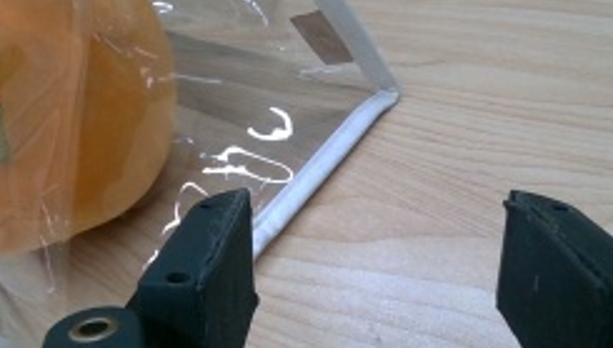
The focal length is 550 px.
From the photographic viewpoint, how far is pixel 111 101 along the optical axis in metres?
0.207

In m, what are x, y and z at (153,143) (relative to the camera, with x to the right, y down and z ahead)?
(-0.064, -0.012, 0.233)

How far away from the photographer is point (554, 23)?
276 millimetres

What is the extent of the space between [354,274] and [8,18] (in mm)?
140

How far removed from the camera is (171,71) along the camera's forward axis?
9.52 inches

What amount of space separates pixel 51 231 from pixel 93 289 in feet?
0.123

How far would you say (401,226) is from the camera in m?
0.210

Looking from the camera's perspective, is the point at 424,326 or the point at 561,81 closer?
the point at 424,326

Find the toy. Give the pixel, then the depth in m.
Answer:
(11, 76), 0.177 m

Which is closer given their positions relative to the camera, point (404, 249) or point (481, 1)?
point (404, 249)

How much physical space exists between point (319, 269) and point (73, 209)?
0.313 feet

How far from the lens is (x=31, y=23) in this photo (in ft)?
0.586

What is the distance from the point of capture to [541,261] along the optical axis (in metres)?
0.086

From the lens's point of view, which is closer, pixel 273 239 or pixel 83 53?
pixel 83 53

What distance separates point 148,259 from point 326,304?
0.083 meters

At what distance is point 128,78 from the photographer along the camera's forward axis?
21.2cm

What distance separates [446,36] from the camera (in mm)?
291

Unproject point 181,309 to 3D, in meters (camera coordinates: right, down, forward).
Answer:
(-0.017, 0.018, 0.073)
